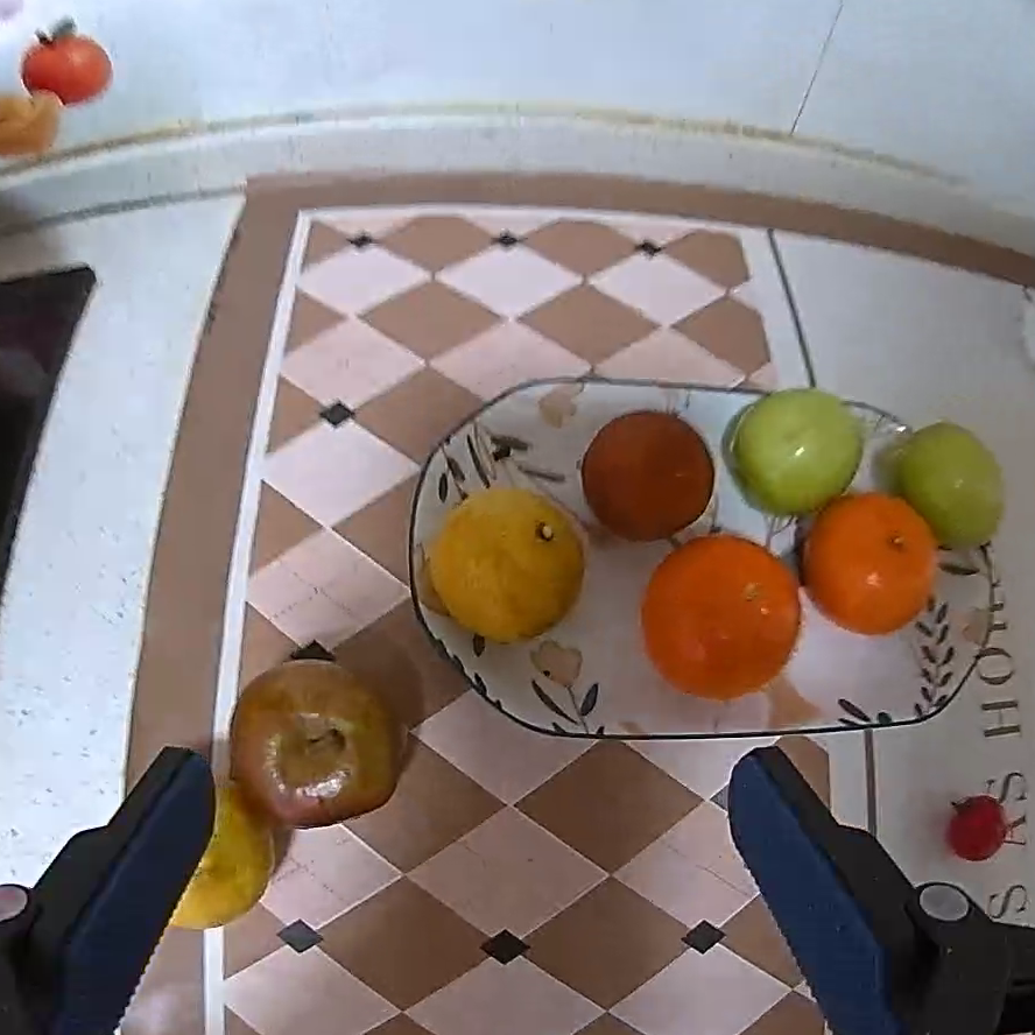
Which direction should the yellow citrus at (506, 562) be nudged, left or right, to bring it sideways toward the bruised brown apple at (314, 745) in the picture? Left
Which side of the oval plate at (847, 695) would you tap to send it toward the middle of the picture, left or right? Right
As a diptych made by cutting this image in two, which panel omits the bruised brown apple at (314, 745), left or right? Right
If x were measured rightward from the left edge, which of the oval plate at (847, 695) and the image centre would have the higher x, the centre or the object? The object
